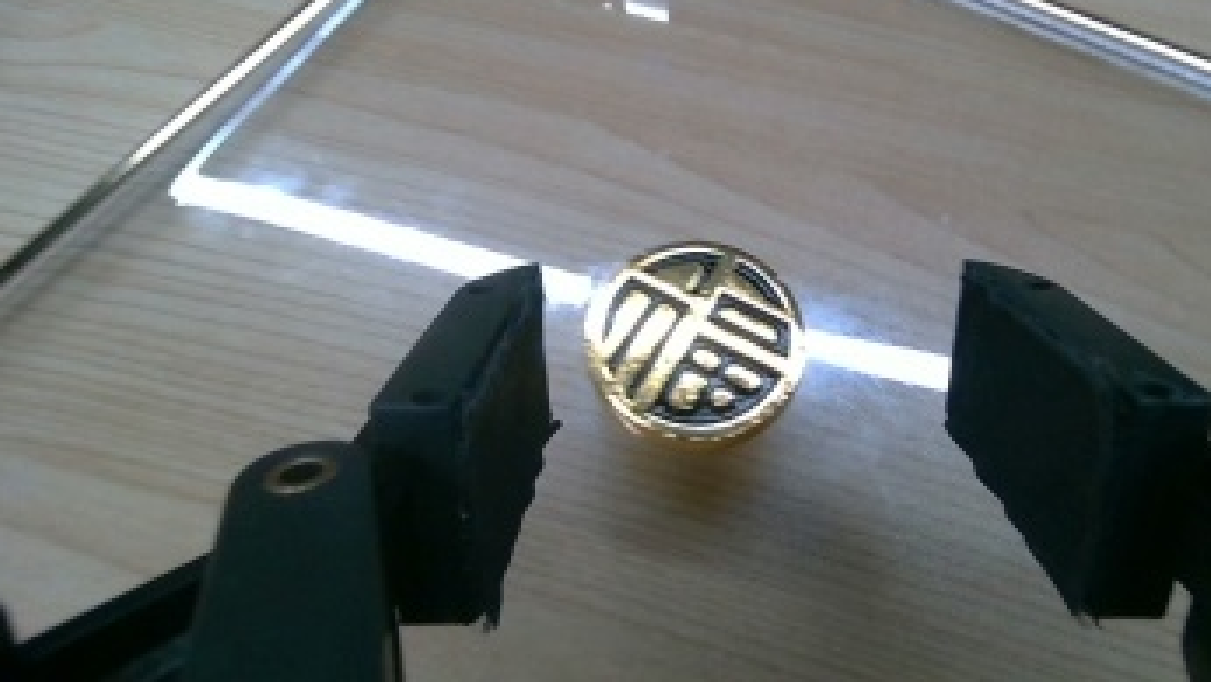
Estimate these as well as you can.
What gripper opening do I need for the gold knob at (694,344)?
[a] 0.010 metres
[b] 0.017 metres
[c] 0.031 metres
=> c
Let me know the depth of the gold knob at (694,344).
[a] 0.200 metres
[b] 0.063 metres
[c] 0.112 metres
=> c
